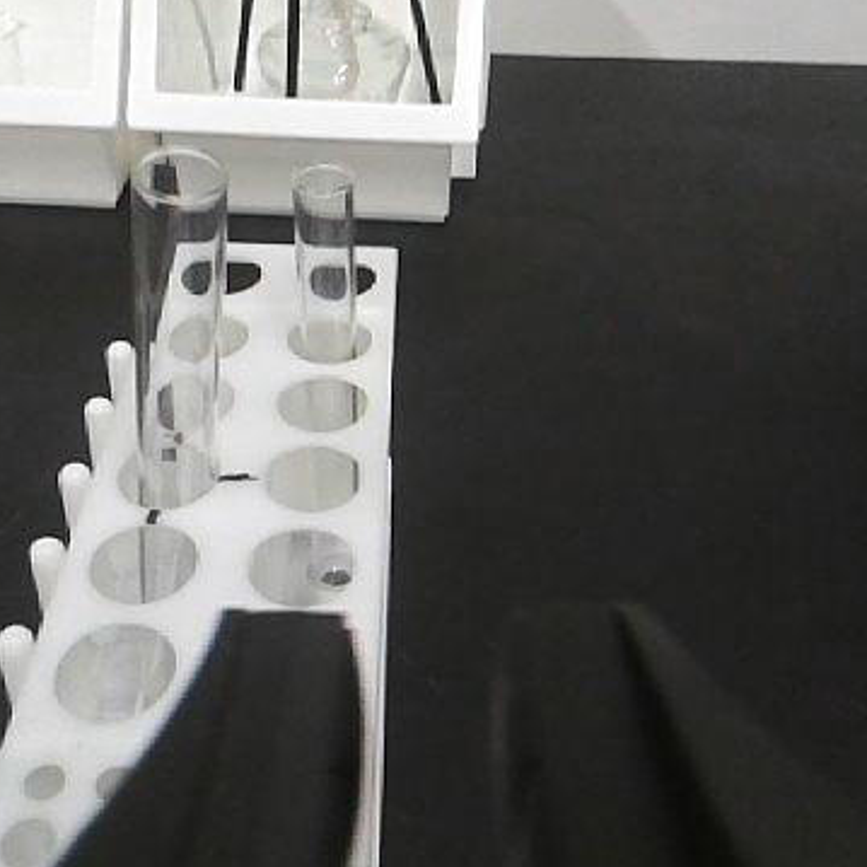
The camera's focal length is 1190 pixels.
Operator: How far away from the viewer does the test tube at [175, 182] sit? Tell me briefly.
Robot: Estimated at 23.0cm.
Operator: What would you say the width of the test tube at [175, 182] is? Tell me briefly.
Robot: I'd estimate 1.7cm.
